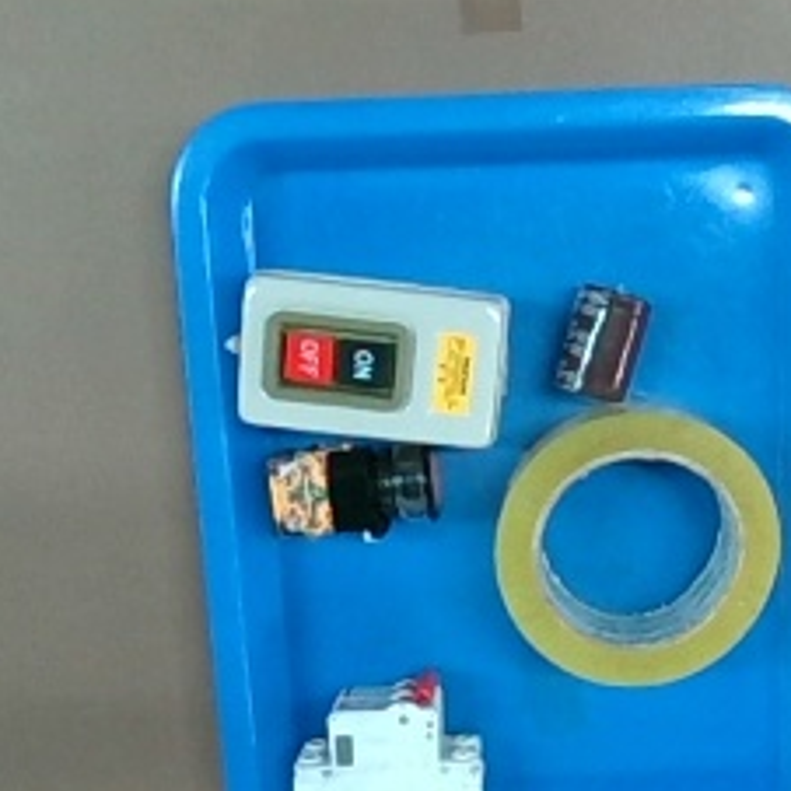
Select the object that is smaller in real life: the blue tray at <701, 197> or the tape. tape
To get to the tape, does the blue tray at <701, 197> need to travel up or down in the frame? down
Which way should someone move the blue tray at <701, 197> so it appears centred left-to-right in the photo, with the camera unchanged? left
